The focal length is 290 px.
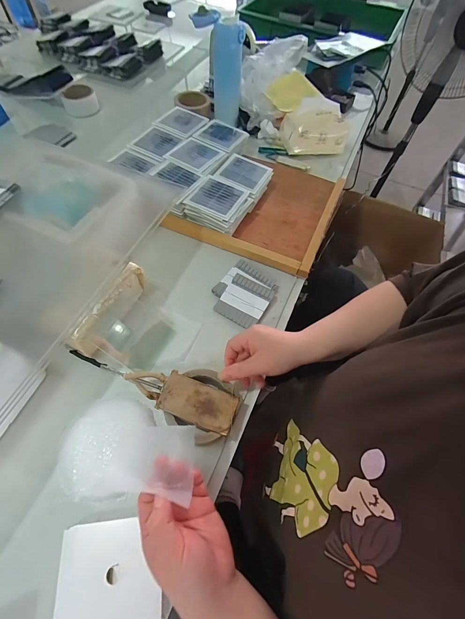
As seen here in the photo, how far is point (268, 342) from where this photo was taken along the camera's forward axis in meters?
0.37

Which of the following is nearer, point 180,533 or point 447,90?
point 180,533

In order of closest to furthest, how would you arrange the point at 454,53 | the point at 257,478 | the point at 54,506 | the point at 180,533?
the point at 180,533
the point at 54,506
the point at 257,478
the point at 454,53

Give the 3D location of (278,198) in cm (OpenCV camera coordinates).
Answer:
(10.1, -24.7, 63.9)

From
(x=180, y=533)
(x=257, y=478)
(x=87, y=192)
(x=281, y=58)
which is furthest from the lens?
(x=257, y=478)

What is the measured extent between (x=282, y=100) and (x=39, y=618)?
3.461ft

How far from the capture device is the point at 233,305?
19.18 inches

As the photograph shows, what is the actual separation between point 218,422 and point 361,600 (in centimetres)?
20.6

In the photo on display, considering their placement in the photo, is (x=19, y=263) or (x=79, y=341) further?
(x=19, y=263)

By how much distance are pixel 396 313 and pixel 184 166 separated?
1.597 ft

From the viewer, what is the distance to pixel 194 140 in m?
0.65

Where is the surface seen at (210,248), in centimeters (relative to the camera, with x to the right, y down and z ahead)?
(-4.5, -12.3, 58.1)

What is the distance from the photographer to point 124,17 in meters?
1.38

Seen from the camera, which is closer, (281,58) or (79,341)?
(79,341)

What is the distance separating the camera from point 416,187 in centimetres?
207.1

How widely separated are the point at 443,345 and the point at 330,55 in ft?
3.38

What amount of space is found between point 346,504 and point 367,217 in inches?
41.22

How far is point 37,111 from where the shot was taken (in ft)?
2.82

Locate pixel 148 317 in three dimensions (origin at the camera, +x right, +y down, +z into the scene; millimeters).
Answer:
(-134, 13, 457)

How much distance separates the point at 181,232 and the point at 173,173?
0.13 metres

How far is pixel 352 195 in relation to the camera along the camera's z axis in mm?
1047

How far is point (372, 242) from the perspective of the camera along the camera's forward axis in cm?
115.3

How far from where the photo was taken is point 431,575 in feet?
0.58
